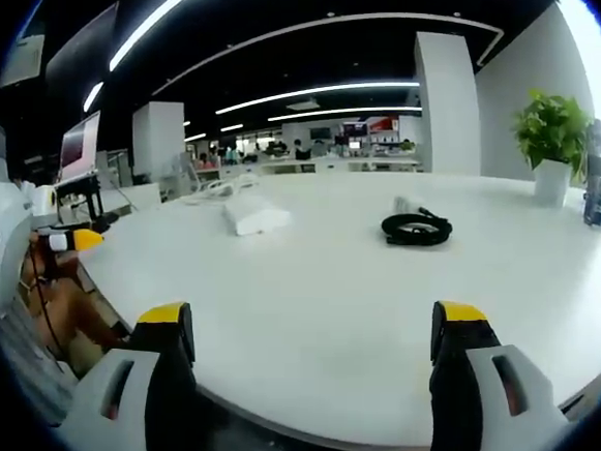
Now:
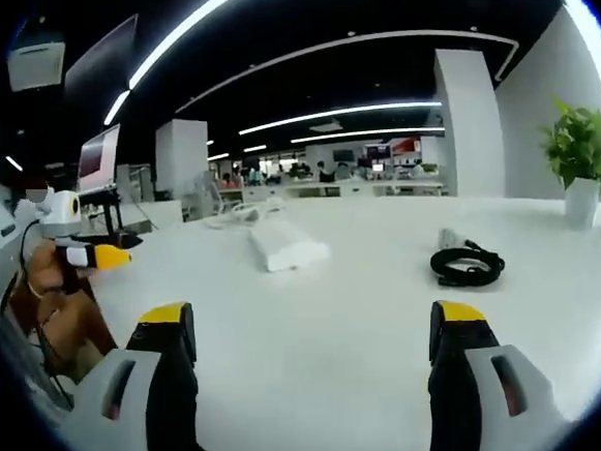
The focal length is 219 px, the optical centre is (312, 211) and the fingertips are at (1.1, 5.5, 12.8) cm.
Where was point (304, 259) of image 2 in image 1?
[270, 224]
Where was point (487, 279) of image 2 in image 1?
[435, 240]
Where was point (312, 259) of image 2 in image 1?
[277, 225]
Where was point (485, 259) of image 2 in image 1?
[436, 224]
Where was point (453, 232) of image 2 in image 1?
[407, 200]
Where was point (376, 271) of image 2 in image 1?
[333, 234]
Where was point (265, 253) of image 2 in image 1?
[235, 221]
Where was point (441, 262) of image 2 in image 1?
[393, 225]
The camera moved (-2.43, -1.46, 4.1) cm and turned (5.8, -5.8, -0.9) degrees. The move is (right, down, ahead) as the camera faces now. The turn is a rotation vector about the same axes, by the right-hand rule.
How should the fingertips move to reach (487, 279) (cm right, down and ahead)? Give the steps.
In image 1: (435, 240)
Lens distortion: too large to triangulate
Depth ≈ 18.4 cm
Right of the camera ≈ 20.3 cm
Down from the camera ≈ 8.0 cm
From the fingertips = (right, down, depth) - fingertips = (20.3, 8.0, 18.4) - (1.1, 5.5, 12.8) = (19.2, 2.5, 5.6) cm
Is that point where the fingertips would close? no
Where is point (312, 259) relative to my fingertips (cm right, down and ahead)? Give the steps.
In image 1: (277, 225)
Lens distortion: too large to triangulate
Depth ≈ 33.5 cm
Right of the camera ≈ -0.1 cm
Down from the camera ≈ 7.5 cm
From the fingertips = (right, down, depth) - fingertips = (-0.1, 7.5, 33.5) - (1.1, 5.5, 12.8) = (-1.2, 2.0, 20.7) cm
Is that point where the fingertips would close? no
